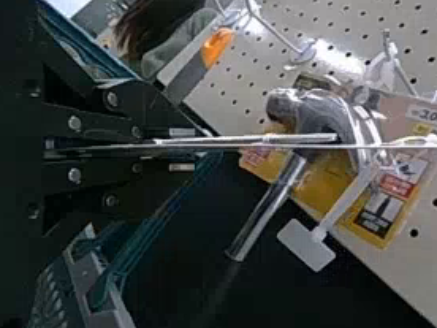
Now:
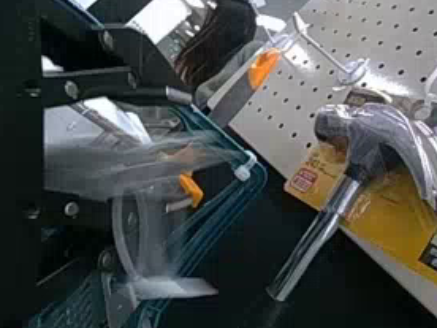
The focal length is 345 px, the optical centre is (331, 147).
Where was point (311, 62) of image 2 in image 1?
[264, 39]
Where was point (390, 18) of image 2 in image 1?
[340, 0]
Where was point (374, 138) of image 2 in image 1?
[318, 121]
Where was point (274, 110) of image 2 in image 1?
[227, 85]
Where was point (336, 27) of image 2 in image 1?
[288, 5]
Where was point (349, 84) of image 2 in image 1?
[300, 64]
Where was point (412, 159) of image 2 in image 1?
[349, 140]
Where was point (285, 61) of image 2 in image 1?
[239, 37]
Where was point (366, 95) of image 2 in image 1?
[314, 80]
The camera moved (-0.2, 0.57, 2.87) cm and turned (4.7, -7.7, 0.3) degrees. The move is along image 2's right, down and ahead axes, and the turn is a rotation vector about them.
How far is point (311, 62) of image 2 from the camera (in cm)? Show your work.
In image 1: (264, 39)
Lens distortion: small
With the camera's turn undone = (264, 39) rotated by (-4.7, 7.7, -0.3) degrees = (312, 71)
Parallax in y = 71 - 62 = 9 px, too small to triangulate
Depth by eye ~ 45.9 cm
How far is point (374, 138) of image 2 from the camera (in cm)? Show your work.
In image 1: (318, 121)
Lens distortion: small
With the camera's turn undone = (318, 121) rotated by (-4.7, 7.7, -0.3) degrees = (364, 149)
Parallax in y = 149 - 138 = 11 px
Pixels from centre = 149 - 147 = 2 px
Depth = (focal length * move down - pixels from centre * move ahead) / parallax = (345 * 0.57 - 2 * 2.87) / 11 = (196.65 - 5.74) / 11 = 190.91 / 11 = 17.4 cm
